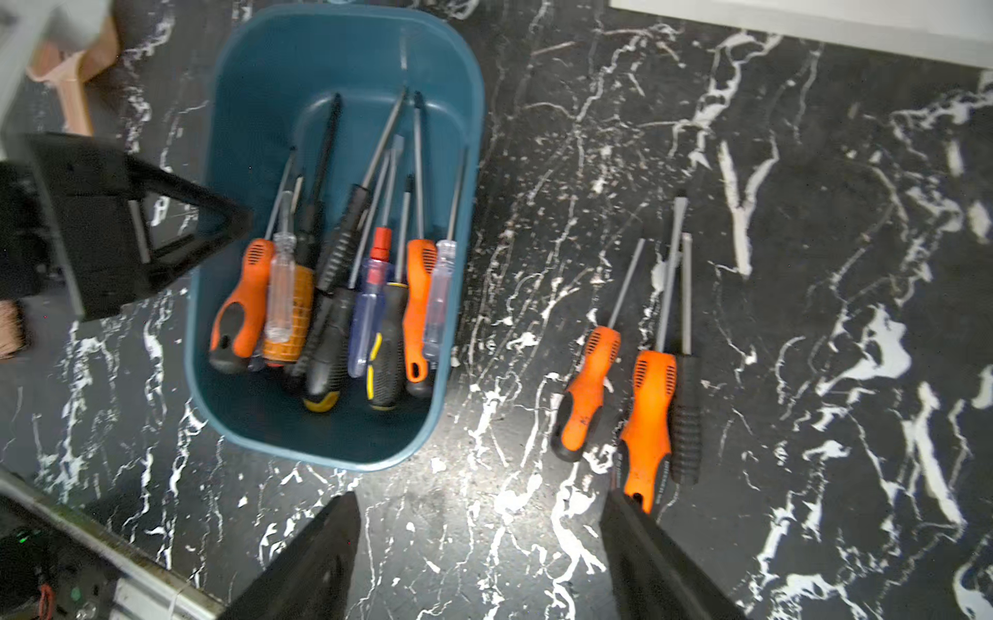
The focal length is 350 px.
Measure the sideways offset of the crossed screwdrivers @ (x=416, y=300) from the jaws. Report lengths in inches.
1.8 in to the left.
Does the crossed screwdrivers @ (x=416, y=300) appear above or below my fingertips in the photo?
Above.
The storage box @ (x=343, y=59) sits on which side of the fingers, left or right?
Left.
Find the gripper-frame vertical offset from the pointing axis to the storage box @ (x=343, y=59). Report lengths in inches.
5.0 in up.
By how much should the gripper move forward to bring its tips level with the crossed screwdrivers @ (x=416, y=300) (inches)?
5.8 in.
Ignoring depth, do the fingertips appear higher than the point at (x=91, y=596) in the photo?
Yes.
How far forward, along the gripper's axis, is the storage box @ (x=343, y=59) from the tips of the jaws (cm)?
22.2 cm.
